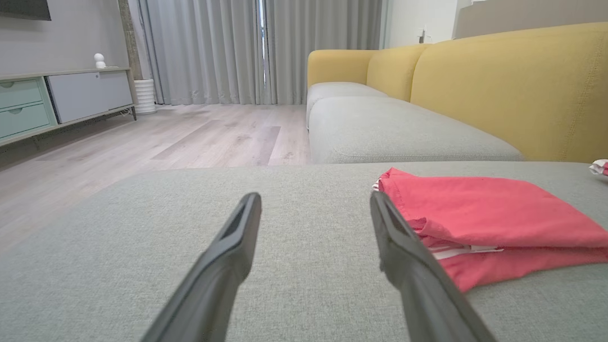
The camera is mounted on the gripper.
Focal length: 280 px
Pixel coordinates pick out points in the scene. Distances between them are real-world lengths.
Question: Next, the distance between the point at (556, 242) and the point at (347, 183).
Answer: 24 centimetres

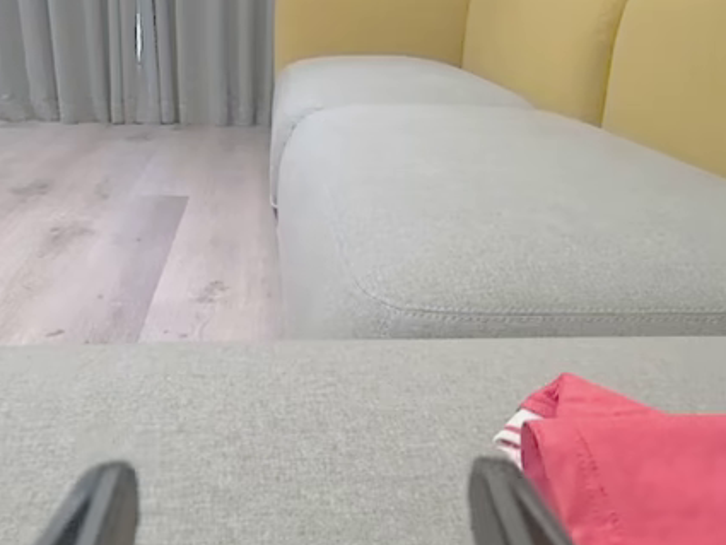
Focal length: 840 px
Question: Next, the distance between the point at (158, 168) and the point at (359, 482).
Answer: 258 centimetres

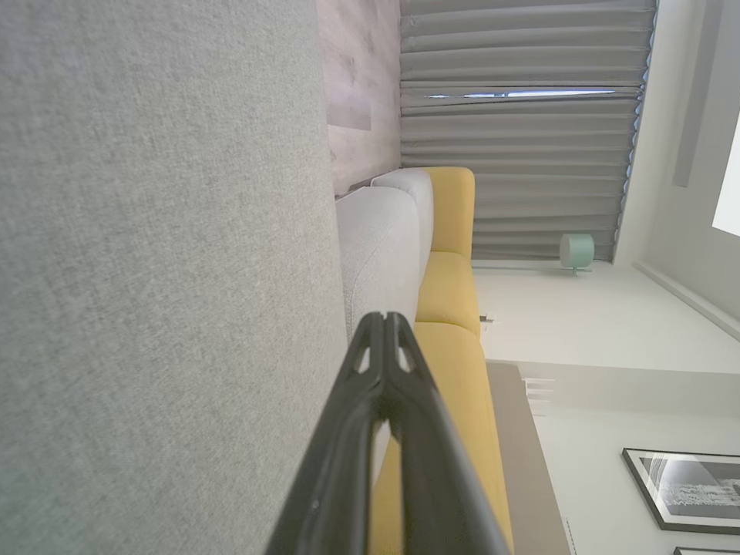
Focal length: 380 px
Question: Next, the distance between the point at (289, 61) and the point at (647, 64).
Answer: 387 centimetres

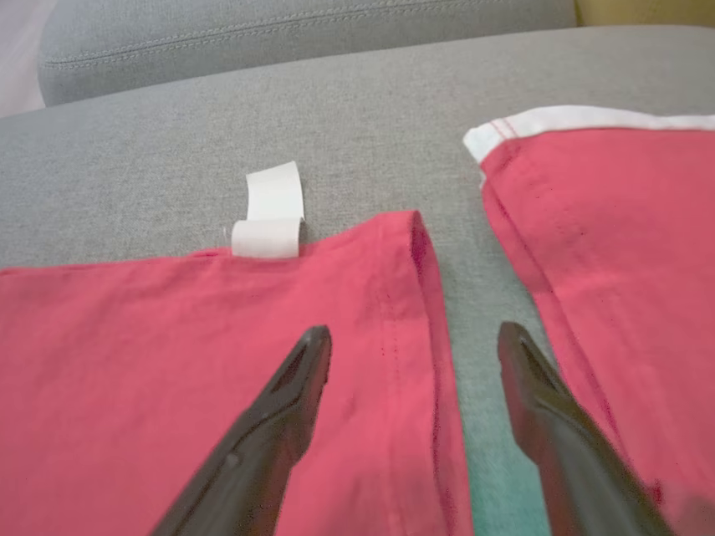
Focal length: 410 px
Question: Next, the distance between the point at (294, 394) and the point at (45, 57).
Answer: 50 centimetres

